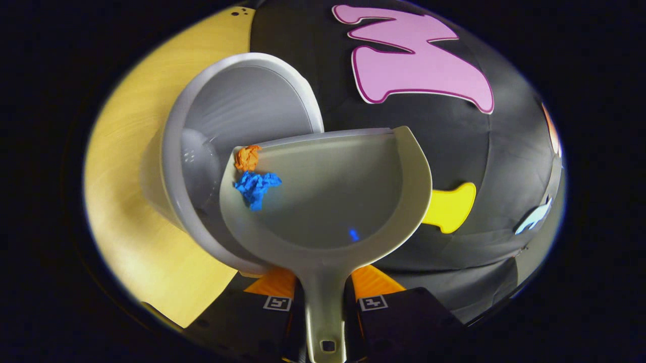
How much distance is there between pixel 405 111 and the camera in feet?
1.047

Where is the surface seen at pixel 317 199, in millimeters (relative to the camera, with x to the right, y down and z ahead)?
(-7, 16, 162)

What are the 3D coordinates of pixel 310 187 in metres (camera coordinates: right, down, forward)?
(-0.014, 0.002, 0.166)

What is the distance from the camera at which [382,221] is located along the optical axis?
14.4cm

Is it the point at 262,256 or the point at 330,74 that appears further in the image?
the point at 330,74

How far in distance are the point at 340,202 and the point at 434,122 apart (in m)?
0.353

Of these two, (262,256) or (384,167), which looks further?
(384,167)

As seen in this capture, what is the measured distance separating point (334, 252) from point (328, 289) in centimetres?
4.8

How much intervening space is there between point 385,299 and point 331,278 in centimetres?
4.7

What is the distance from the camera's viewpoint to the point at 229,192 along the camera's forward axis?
148mm

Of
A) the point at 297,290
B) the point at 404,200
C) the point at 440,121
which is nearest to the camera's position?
the point at 297,290

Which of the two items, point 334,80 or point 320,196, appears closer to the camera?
point 320,196

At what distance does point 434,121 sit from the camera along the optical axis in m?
0.298

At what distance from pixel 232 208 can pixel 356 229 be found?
0.123 m

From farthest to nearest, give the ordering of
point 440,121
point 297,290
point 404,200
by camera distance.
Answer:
point 440,121 → point 404,200 → point 297,290

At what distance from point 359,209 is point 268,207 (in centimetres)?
9.5

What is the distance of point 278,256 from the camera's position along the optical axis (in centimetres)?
11.9

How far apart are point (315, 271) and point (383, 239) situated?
0.213ft

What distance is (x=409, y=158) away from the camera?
5.74 inches

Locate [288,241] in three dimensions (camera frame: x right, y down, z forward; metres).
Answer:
(-0.035, 0.063, 0.149)

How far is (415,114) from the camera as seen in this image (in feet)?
1.025

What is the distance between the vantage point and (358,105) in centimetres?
35.4

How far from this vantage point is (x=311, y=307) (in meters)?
0.071
